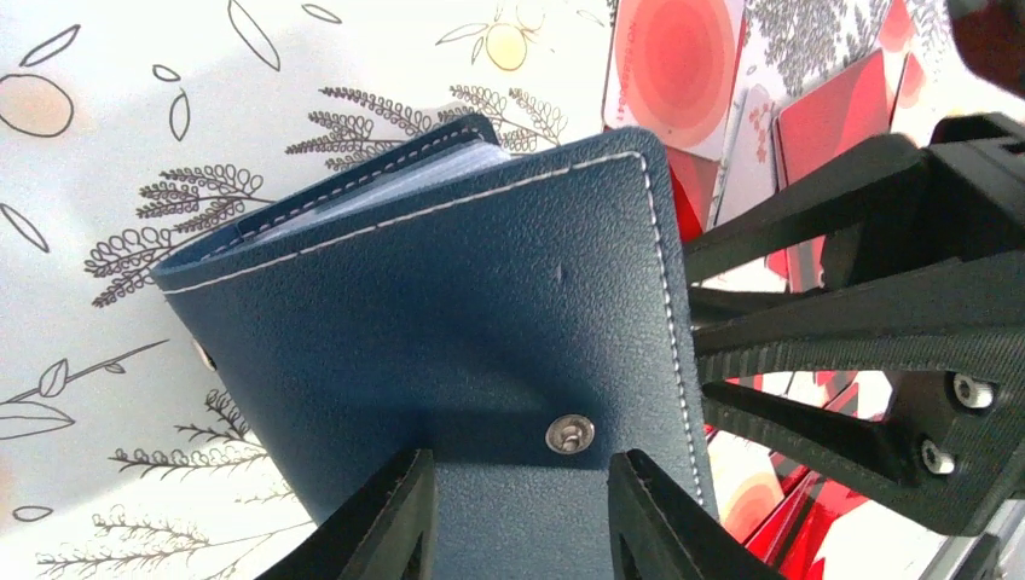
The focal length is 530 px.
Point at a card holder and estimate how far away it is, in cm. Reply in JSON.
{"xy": [461, 314], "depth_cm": 8.1}
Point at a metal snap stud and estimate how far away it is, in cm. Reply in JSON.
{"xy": [571, 429], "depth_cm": 9.3}
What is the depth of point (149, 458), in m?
0.094
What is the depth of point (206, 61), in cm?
9.0
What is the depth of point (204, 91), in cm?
9.1
